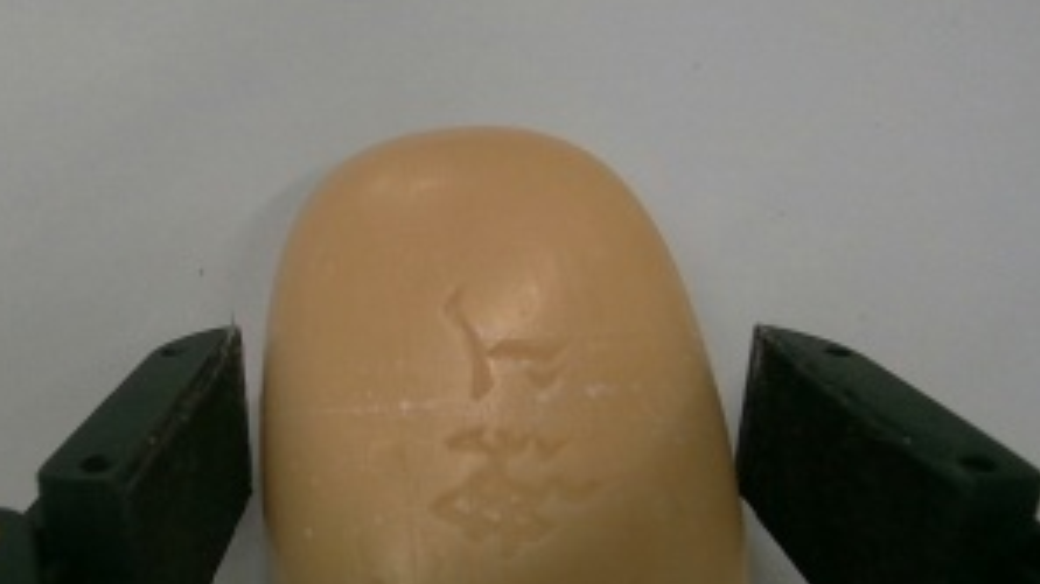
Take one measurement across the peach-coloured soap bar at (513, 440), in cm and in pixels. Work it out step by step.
Real size ≈ 5.0 cm
Edges: (264, 440), (726, 440)
Apparent size = 726 − 264 = 462 px
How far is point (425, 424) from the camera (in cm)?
7.6
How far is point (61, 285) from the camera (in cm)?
12.1
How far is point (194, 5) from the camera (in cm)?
13.9
